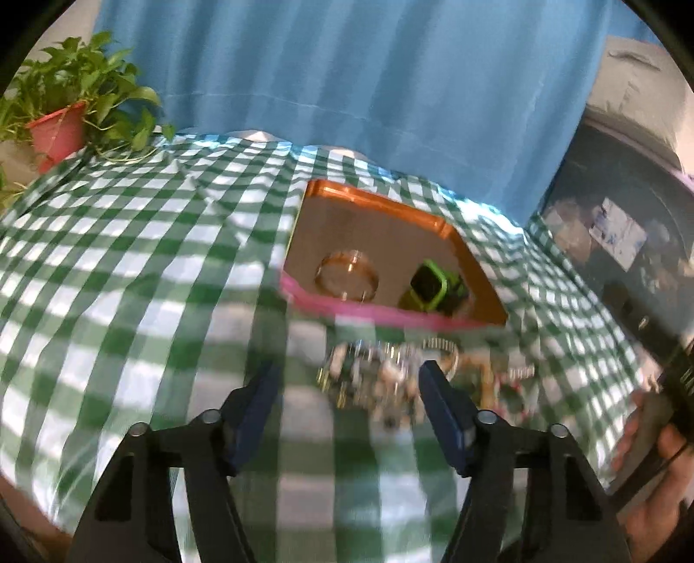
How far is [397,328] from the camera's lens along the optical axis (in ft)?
0.742

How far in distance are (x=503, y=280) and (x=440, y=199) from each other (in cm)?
24.2

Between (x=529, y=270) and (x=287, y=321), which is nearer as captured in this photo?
(x=287, y=321)

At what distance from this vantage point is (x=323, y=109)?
0.452 m

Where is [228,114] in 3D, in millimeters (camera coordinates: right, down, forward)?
(-251, -378, 429)

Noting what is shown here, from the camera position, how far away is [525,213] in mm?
577

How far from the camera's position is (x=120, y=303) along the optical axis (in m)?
0.157

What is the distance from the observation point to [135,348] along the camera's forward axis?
0.140 m

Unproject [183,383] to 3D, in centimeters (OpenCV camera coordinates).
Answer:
(-10.3, 5.7, 13.8)

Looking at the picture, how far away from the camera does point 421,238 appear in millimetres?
383

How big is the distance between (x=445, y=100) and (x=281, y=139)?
0.358 metres

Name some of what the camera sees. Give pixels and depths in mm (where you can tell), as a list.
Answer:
- copper tray (378, 208): 408 mm
- potted plant (61, 126)
- thin metal bangle (347, 277)

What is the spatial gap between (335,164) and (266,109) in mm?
203

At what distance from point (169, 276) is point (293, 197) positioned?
0.201m

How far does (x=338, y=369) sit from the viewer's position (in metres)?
0.182

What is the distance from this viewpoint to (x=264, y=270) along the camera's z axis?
0.227 metres

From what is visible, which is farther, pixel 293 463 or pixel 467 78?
pixel 467 78
